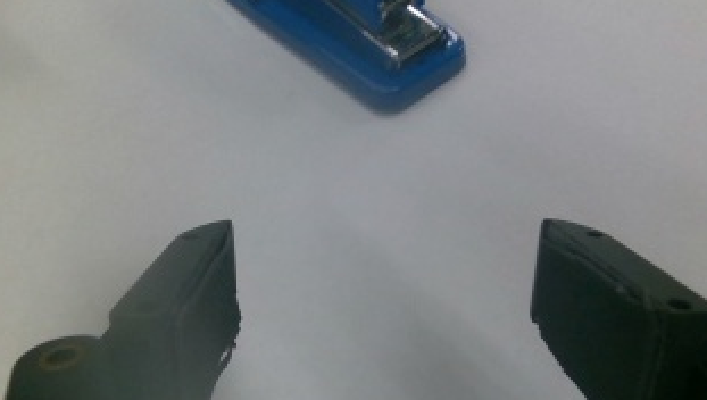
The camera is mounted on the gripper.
So how far away from us is the stapler at 342,19 in this picture? Round it. Write numbers in words.
Twenty centimetres
Less than 10 centimetres from the camera: is that where the spot at 628,26 is? (Y/N)
N
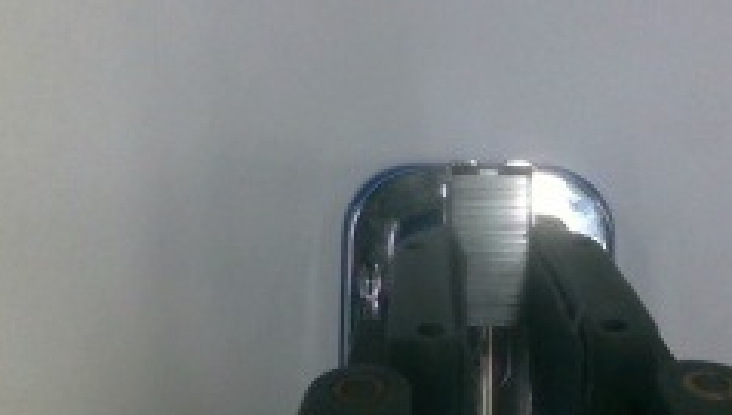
So how far away from us is the silver staple strip at 490,244 in this picture? Round it. Write numbers in words.
Ten centimetres
Less than 40 centimetres from the camera: is that where the spot at 112,238 is? (Y/N)
Y
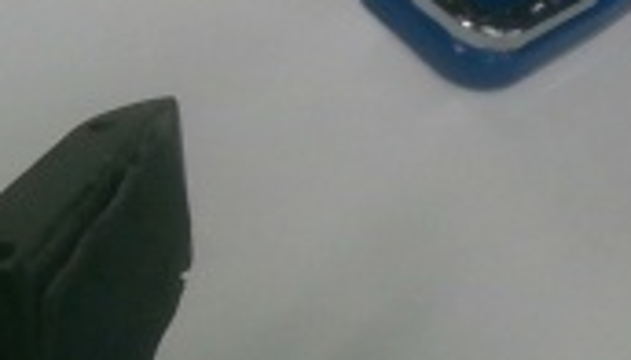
So how far away from us is the spot at 82,104 in this picture? Round it. Write numbers in words.
Nineteen centimetres
Less than 40 centimetres from the camera: is that where the spot at 390,347 is? (Y/N)
Y
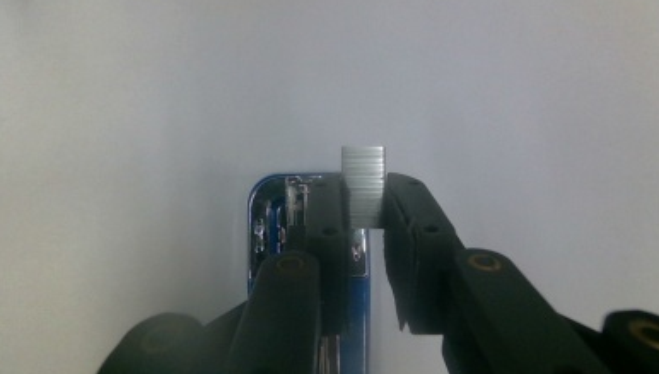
So how far away from us is the spot at 598,86 in this picture? Round it. Write numbers in words.
Nineteen centimetres
Less than 46 centimetres from the camera: is that where the spot at 490,164 is? (Y/N)
Y
